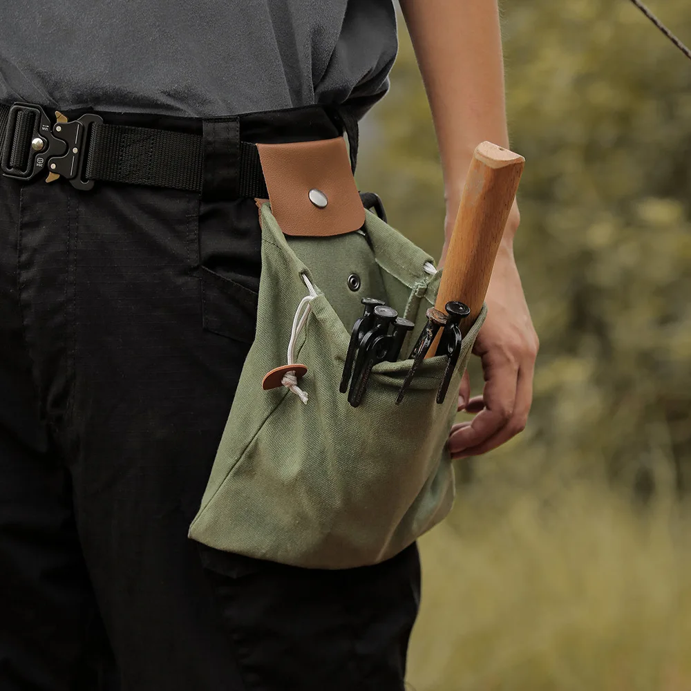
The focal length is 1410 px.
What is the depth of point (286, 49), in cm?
92.5
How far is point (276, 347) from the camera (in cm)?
89.7
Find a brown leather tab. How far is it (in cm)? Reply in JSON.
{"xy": [308, 177], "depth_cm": 93.1}
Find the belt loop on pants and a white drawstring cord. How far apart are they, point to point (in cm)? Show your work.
Belt loop on pants: pixel (221, 158), depth ~ 89.4 cm
White drawstring cord: pixel (294, 334), depth ~ 87.8 cm
Difference in the image plane ~ 12.1 cm
Depth difference = 89.4 - 87.8 = 1.6 cm
Straight-line distance = sqrt(difference in the image plane**2 + depth difference**2) = sqrt(12.1**2 + 1.6**2) = 12.2 cm
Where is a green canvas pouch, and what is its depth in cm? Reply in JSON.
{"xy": [325, 438], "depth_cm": 87.0}
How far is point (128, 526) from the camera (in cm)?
91.0
